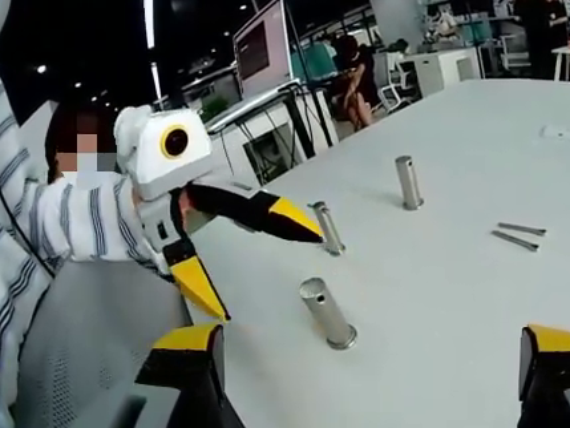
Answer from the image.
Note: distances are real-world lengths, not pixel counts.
Q: Let me check the distance from the spot at pixel x=513, y=344 to the spot at pixel x=347, y=100. Use a full sentence.
A: Taking depth into account, the spot at pixel x=513, y=344 and the spot at pixel x=347, y=100 are 220 cm apart.
Q: closer one? the spot at pixel x=363, y=392 / the spot at pixel x=347, y=100
Use a full sentence.
A: When the spot at pixel x=363, y=392 and the spot at pixel x=347, y=100 are compared by distance to the camera, the closer is the spot at pixel x=363, y=392.
Q: how far away is the spot at pixel x=399, y=13 from the camera in this shot
Use a full sentence.
A: From where the picture was taken, the spot at pixel x=399, y=13 is about 434 cm away.
Q: What's the camera's distance to the spot at pixel x=513, y=344? Use a full sentence.
A: The camera sees the spot at pixel x=513, y=344 at a depth of 13 cm.
Q: Determine whether the spot at pixel x=161, y=226 is positioned at a distance of less than 40 cm from the camera. (Y/N)
A: Y.
